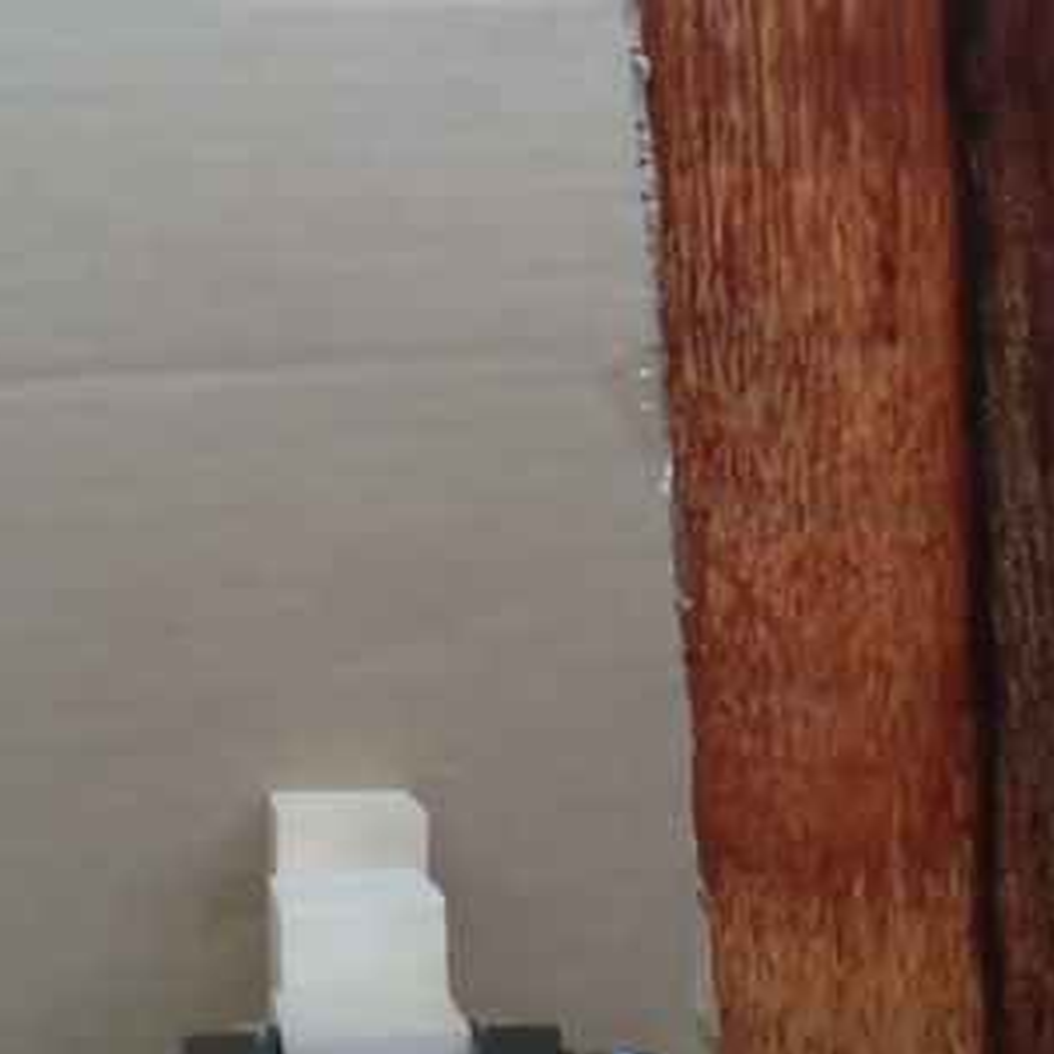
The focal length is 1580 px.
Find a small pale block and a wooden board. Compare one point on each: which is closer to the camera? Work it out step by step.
Small pale block: at (337, 828), depth ~ 31.6 cm
Wooden board: at (929, 159), depth ~ 35.9 cm
Compare the depths: 31.6 < 35.9
Closer: small pale block
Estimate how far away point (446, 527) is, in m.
0.339
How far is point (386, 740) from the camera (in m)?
0.338
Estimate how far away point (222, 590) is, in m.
0.331
